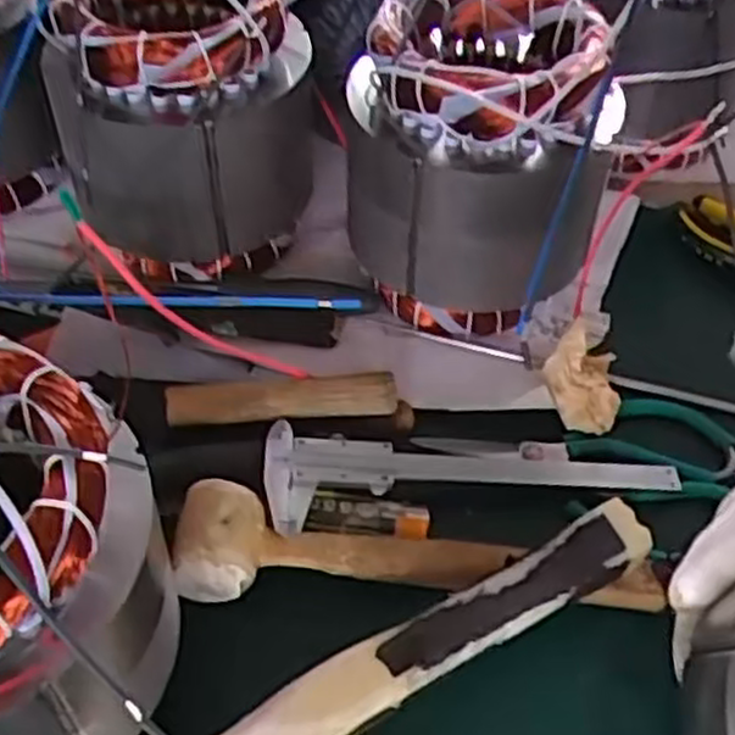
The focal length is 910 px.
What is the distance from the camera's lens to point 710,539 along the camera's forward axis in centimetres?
39.0

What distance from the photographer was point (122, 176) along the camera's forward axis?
0.53 meters

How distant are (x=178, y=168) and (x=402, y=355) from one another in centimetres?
17.4

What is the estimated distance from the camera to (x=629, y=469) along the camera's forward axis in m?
0.51

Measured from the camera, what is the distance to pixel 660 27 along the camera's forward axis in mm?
601

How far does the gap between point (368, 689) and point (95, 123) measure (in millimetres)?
329

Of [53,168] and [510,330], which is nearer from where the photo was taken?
[510,330]

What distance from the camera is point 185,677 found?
17.87 inches

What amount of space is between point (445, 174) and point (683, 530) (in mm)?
234

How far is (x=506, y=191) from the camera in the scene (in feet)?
1.59

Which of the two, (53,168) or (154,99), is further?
(53,168)

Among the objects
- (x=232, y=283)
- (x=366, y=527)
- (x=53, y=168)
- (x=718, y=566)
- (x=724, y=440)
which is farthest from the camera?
(x=53, y=168)

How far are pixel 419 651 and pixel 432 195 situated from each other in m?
0.23

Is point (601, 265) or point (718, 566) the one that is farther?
point (601, 265)

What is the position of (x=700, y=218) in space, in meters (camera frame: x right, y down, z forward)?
(0.240, -0.107, 0.657)

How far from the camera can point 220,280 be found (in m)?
0.60

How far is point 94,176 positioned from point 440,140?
200mm

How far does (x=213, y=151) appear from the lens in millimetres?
518

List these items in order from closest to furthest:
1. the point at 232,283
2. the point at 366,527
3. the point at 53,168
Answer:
the point at 366,527 → the point at 232,283 → the point at 53,168

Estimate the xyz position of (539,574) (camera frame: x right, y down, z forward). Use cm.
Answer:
(8.1, 9.8, 43.0)

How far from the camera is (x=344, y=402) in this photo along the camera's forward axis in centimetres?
51.8

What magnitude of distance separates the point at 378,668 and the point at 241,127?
0.31 m

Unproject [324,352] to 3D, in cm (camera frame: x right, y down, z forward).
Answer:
(-2.7, -0.9, 57.4)
